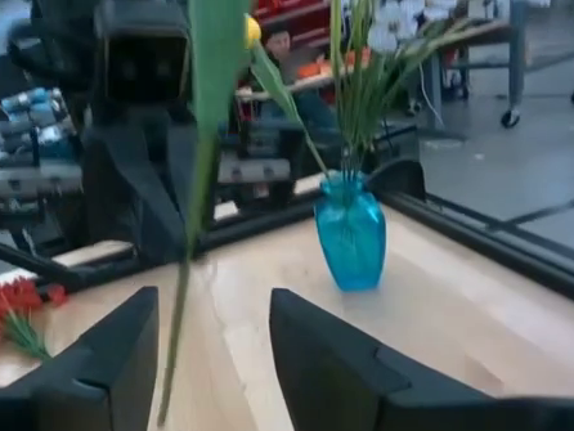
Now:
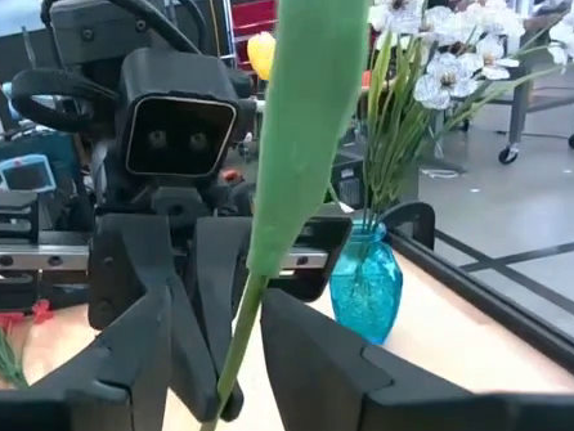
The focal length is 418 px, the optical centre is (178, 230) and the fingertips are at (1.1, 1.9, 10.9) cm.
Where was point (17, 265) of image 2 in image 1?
[24, 188]
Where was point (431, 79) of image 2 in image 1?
[380, 25]
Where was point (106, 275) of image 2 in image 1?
[97, 184]
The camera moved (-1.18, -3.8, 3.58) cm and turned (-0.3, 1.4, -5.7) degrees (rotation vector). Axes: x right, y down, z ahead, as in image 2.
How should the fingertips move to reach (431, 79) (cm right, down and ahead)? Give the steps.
In image 1: (380, 25)
Lens distortion: small
Corrected for the turn = (380, 25) rotated by (0.3, -1.4, 5.7) degrees = (387, 45)
Parallax in x = 387 - 431 = -44 px
Pixels from centre = 387 - 178 = 209 px
Depth = (focal length * move right - pixels from centre * move ahead) / parallax = (418 * (-1.18) - 209 * 3.58) / (-44) = (-493.24 - 748.22) / (-44) = -1241.46 / (-44) = 28.2 cm
Right of the camera ~ 17.3 cm
Down from the camera ~ -10.4 cm
From the fingertips = (right, down, depth) - fingertips = (17.3, -10.4, 28.2) - (1.1, 1.9, 10.9) = (16.2, -12.3, 17.3) cm
Between the fingers? no
